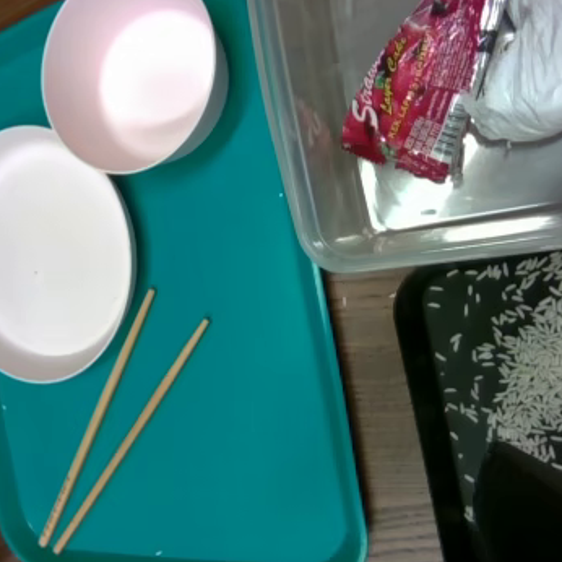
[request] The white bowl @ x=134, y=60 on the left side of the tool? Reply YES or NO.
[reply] YES
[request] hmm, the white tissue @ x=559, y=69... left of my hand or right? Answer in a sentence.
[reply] In the photo, the white tissue @ x=559, y=69 is found to the right of the gripper.
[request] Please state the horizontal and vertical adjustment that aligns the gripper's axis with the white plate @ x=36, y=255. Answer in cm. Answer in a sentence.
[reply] To center the white plate @ x=36, y=255 on the tool axis, the gripper moves 14.4 centimetres left and 8.4 centimetres down.
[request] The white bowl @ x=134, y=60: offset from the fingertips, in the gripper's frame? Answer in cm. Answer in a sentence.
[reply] In the end effector's own frame, reaching the white bowl @ x=134, y=60 takes a move of 5.9 centimetres left, 5.6 centimetres up and 29.8 centimetres forward.
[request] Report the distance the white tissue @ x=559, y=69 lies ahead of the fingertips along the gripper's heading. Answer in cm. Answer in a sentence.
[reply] Only counting the approach direction, the white tissue @ x=559, y=69 is forward of the fingertip plane by 16.7 centimetres.
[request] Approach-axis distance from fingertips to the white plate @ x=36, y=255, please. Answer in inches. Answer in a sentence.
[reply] Measured along the approach axis, the fingertips are short of the white plate @ x=36, y=255 by 11.9 inches.
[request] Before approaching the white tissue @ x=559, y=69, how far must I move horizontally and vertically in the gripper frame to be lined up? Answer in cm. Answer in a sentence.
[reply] The sideways and vertical offset from the gripper's axis to the white tissue @ x=559, y=69 is 14.2 centimetres right and 5.9 centimetres up.
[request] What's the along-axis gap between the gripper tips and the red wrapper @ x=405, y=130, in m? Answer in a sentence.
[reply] Along the tool axis, the red wrapper @ x=405, y=130 sits beyond the tool tip by 0.205 metres.
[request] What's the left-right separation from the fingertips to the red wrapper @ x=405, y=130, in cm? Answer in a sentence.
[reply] The left/right gap between the gripper fingers and the red wrapper @ x=405, y=130 measures 9.3 centimetres right.
